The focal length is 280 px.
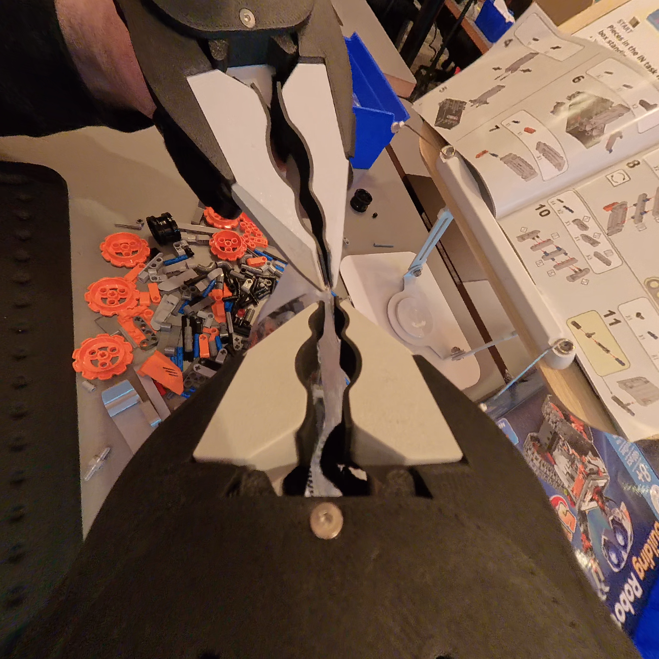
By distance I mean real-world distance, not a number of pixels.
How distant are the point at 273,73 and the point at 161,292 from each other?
22.1 centimetres

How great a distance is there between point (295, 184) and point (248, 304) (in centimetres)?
17.5

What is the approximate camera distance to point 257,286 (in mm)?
319

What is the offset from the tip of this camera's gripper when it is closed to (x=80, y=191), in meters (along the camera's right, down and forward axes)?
(-0.262, -0.130, 0.137)

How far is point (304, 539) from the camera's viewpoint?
0.154ft

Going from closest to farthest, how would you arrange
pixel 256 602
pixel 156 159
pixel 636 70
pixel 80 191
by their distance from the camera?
pixel 256 602, pixel 636 70, pixel 80 191, pixel 156 159

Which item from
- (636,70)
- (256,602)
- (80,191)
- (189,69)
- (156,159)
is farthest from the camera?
(156,159)

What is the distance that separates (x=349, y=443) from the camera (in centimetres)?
7.8

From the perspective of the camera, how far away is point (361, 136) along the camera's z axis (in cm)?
42.7

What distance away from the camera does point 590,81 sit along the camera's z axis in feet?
0.699

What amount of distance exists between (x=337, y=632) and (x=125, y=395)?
251 millimetres

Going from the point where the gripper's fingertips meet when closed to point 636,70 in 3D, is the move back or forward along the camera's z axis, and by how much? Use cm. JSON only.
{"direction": "forward", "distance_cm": 4.9}

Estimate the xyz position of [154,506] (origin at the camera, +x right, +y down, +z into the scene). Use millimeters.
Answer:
(-34, 35, 54)

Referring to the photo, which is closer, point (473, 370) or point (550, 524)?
point (550, 524)

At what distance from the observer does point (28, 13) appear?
151 mm

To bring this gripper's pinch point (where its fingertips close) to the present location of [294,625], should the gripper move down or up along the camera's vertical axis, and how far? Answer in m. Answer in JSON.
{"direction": "down", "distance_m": 0.056}

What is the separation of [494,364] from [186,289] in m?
0.433

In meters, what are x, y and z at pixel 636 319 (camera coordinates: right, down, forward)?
(0.214, -0.007, 0.193)

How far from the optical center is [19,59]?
0.165 m

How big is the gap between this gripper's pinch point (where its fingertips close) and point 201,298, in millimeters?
192

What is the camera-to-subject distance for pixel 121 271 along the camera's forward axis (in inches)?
10.77

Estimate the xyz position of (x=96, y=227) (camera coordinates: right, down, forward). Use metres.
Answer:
(-0.237, -0.104, 0.282)

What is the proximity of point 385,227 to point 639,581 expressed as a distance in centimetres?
51.9

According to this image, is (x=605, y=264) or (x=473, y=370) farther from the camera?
(x=473, y=370)

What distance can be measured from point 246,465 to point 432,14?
1155mm

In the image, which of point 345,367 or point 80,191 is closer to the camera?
point 345,367

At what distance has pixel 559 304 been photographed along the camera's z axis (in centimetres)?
20.9
